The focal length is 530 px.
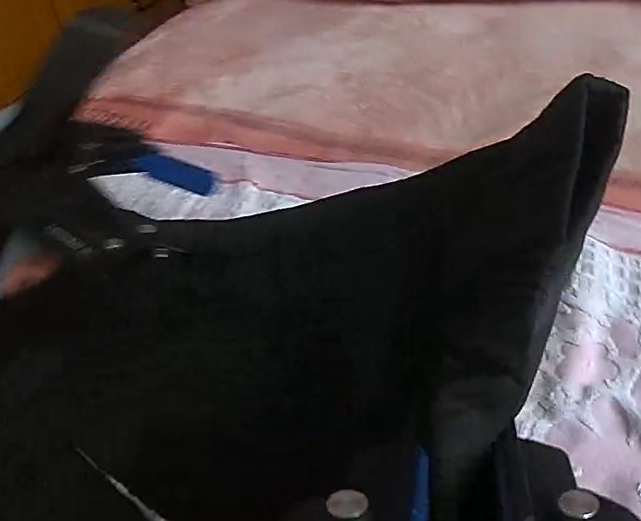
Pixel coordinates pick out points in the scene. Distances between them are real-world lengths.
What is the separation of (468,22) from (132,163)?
528 mm

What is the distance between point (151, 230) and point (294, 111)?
1.197 feet

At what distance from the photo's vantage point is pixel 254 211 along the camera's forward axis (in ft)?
1.553

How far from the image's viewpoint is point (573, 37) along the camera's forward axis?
1.831 ft

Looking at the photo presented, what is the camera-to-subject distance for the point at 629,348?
0.261 meters

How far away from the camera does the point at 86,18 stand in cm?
23.5

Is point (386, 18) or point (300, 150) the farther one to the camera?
point (386, 18)

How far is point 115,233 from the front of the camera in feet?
0.880

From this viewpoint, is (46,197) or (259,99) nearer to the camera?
(46,197)

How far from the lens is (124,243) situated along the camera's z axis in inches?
10.59

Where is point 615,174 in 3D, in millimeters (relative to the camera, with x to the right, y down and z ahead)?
(234, -73, 368)

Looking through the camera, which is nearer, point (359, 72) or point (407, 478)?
point (407, 478)

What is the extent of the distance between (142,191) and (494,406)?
54.1cm

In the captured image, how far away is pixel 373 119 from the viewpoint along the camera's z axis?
0.534 m

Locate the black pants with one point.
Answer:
(219, 348)

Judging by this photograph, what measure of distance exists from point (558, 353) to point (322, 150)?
0.324 m

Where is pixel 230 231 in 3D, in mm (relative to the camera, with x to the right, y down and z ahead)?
(-57, -18, 322)

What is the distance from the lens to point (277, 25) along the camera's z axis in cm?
88.0
